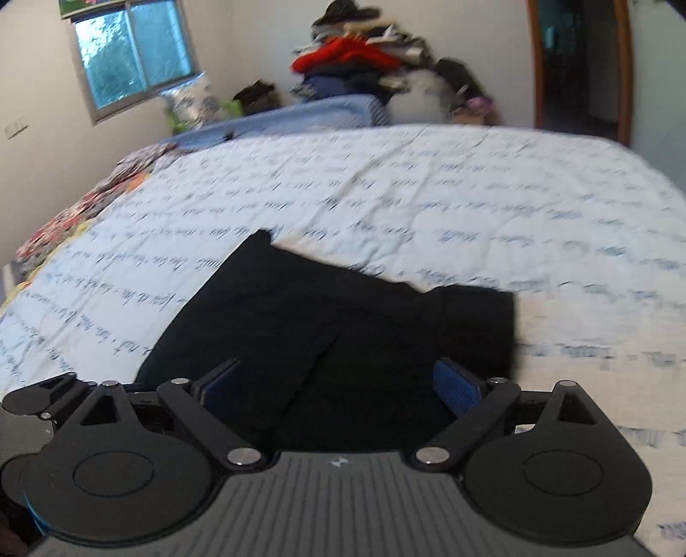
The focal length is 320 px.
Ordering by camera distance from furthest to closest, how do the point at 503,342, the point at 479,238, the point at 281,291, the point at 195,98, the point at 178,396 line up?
the point at 195,98, the point at 479,238, the point at 281,291, the point at 503,342, the point at 178,396

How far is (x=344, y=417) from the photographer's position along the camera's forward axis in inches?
6.39

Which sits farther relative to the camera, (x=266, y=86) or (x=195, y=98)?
(x=266, y=86)

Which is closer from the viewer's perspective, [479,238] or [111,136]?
[479,238]

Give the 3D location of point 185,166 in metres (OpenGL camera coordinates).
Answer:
(-0.443, 0.353, -0.797)

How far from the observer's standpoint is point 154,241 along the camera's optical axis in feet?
1.46

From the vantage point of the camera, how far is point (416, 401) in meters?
0.16

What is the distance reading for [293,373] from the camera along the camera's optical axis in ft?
0.63

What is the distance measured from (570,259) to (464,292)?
141 mm

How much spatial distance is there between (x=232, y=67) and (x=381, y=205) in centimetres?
305.1

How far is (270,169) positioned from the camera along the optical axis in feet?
1.89

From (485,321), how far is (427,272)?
0.10 meters

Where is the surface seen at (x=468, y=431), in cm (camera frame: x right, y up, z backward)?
(2.9, -3.3, -6.4)

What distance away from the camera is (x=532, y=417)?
0.250 feet

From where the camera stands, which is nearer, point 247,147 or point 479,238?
point 479,238

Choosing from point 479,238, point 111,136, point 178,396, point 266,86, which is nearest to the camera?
point 178,396

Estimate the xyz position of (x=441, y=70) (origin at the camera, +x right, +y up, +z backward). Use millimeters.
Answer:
(705, 1523, -1770)

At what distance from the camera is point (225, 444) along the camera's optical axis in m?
0.06

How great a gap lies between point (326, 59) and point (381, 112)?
0.94 metres

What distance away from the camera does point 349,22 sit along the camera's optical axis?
159.2 cm

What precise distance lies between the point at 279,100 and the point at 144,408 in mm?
3131

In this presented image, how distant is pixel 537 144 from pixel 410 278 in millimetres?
454

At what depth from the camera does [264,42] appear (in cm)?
221.1
